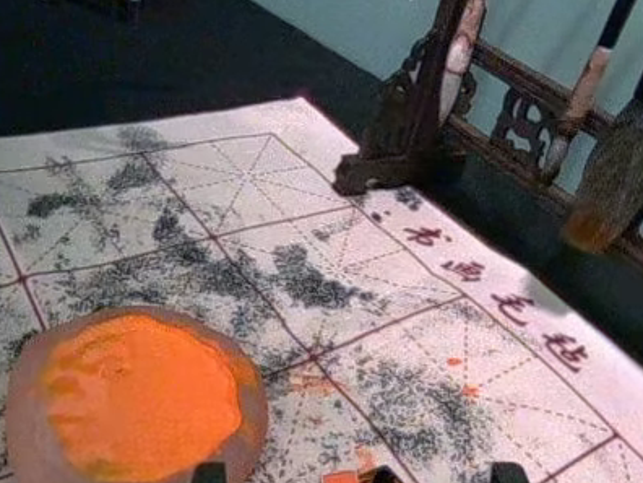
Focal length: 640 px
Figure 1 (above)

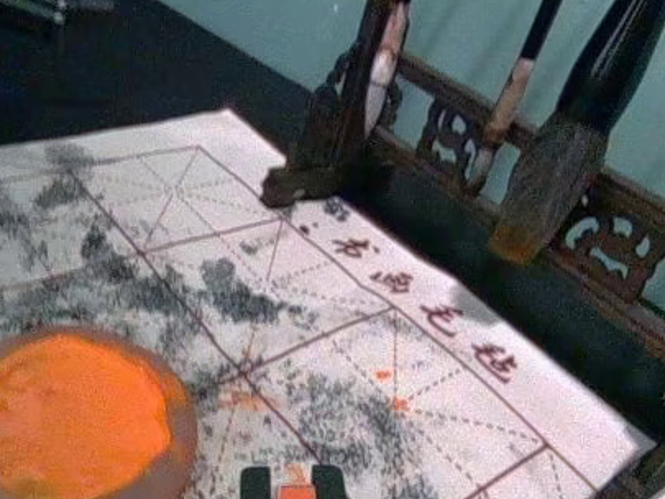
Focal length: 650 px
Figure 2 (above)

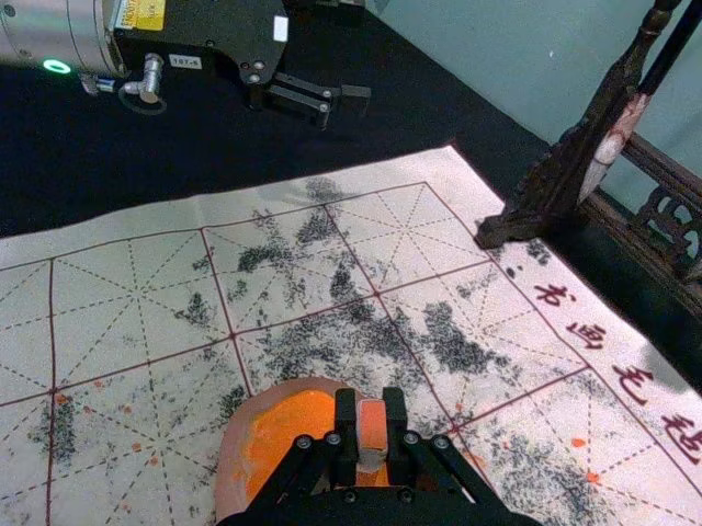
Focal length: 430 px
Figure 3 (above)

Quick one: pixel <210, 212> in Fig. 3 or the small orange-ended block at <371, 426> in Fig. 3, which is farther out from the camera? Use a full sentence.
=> Of the small orange-ended block at <371, 426> in Fig. 3 and pixel <210, 212> in Fig. 3, the camera is farther from pixel <210, 212> in Fig. 3.
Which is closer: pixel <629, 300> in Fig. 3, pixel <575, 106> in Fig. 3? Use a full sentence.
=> For pixel <629, 300> in Fig. 3 versus pixel <575, 106> in Fig. 3, closer to the camera is pixel <629, 300> in Fig. 3.
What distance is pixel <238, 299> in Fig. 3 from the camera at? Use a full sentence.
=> Measured from the camera, pixel <238, 299> in Fig. 3 is 11.1 in away.
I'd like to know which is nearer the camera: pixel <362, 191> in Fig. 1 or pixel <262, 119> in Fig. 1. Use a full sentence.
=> Looking at pixel <362, 191> in Fig. 1 and pixel <262, 119> in Fig. 1, what sits nearer the lens is pixel <362, 191> in Fig. 1.
